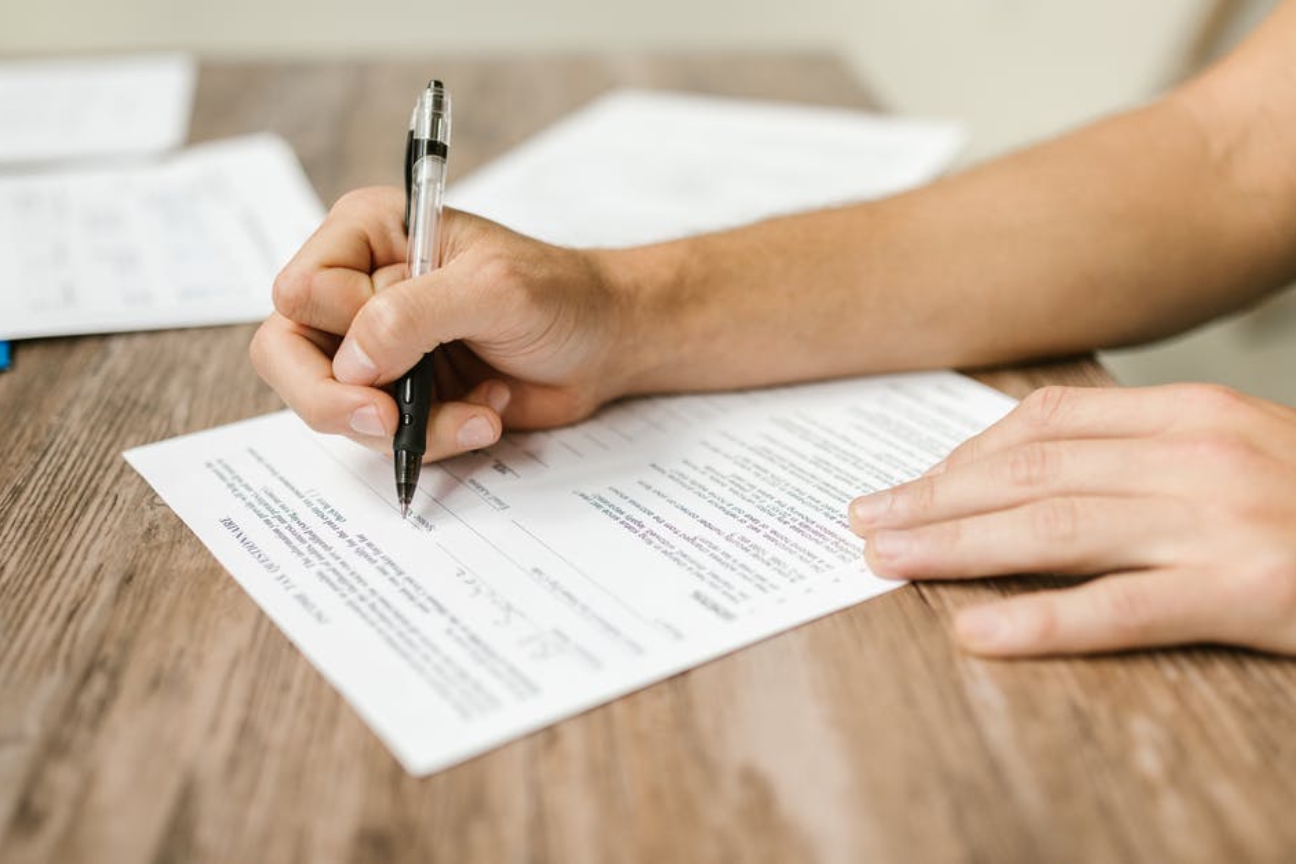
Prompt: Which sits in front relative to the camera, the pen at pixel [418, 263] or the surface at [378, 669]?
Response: the surface at [378, 669]

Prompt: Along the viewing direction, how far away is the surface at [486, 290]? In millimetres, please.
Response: 477 mm

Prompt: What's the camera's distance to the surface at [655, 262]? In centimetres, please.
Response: 54.7 cm

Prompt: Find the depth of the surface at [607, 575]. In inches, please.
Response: 17.2 in

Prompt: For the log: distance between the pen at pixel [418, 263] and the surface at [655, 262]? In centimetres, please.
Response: 9.6 cm

